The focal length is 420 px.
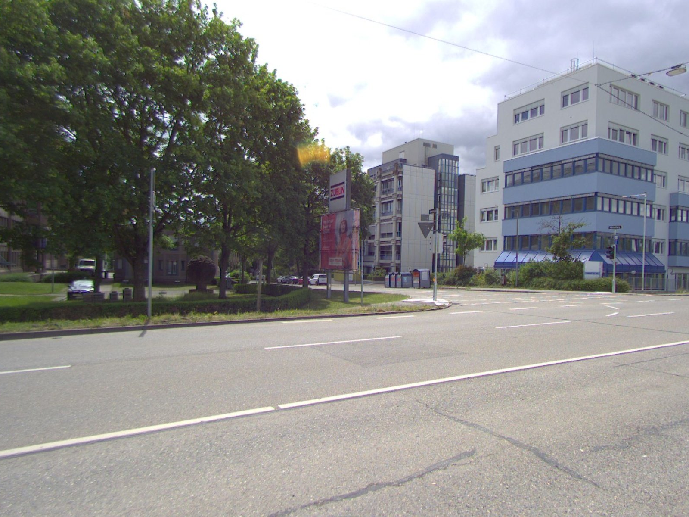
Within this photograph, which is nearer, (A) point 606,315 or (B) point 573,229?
(A) point 606,315

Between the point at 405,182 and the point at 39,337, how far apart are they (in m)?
62.7

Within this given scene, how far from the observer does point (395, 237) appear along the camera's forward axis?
67.6 meters

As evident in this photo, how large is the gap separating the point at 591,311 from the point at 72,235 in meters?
18.0

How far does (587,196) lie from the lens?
46.4 metres

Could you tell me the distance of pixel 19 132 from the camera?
47.4ft

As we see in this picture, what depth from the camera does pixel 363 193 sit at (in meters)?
33.4

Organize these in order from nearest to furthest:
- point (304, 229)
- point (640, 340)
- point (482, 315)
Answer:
point (640, 340) → point (482, 315) → point (304, 229)

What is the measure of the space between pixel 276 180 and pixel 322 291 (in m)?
7.23

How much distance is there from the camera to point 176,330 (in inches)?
365

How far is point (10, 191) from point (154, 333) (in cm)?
842

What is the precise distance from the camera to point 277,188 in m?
23.7

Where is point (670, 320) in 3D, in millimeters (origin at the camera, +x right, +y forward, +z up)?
(9033, 11659, -1654)

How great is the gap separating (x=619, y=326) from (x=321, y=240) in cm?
1676

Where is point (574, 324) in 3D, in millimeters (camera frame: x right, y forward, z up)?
(5864, 10733, -1610)

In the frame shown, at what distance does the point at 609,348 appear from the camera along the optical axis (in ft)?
24.6

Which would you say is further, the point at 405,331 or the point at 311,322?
the point at 311,322

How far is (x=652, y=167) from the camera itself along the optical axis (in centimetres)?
4752

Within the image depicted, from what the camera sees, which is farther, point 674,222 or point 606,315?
point 674,222

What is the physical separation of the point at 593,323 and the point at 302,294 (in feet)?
43.9

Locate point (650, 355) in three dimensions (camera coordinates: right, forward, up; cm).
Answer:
(513, 705, -156)

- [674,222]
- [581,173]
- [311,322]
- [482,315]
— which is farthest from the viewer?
[674,222]

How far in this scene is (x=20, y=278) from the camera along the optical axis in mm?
41442
